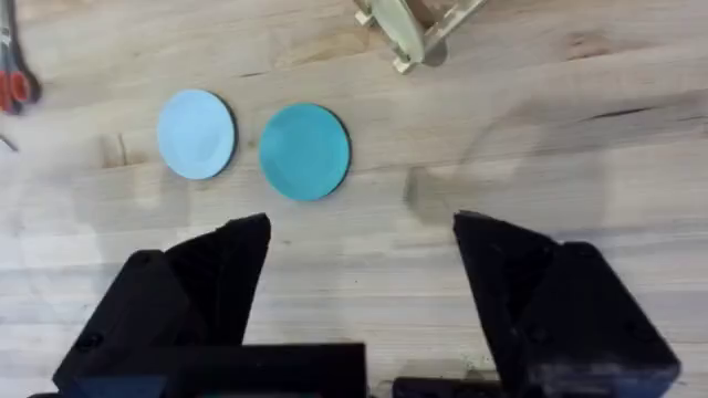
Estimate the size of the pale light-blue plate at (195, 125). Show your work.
True span ~ 11.5 cm
Edges: (196, 90), (196, 179)
Apparent span = 179 - 90 = 89 px
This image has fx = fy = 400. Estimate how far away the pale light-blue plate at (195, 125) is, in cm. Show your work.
Distance from the camera = focal length * true span / apparent span = 400 * 11.5 / 89 = 51.7 cm
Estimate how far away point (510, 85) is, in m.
0.42
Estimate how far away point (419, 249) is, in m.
0.46
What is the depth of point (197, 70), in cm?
51.9
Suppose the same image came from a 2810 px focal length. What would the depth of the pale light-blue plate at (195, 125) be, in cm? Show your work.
Distance from the camera = focal length * true span / apparent span = 2810 * 11.5 / 89 = 363.1 cm
